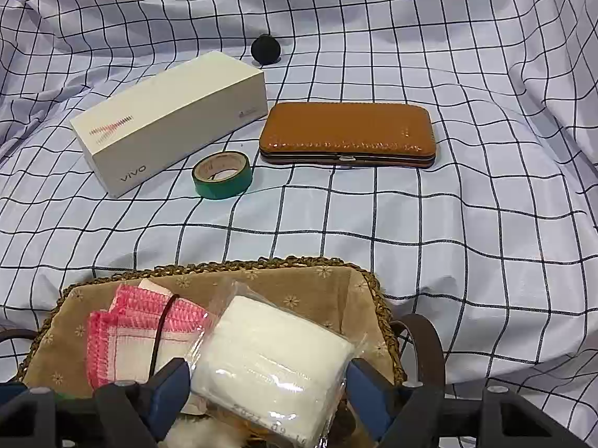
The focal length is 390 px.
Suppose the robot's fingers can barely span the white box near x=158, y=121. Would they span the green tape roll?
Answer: yes
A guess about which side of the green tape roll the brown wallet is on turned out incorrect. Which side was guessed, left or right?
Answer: left
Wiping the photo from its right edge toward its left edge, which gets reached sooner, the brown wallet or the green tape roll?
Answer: the brown wallet
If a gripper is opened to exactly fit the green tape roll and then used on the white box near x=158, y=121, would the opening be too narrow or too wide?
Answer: too narrow
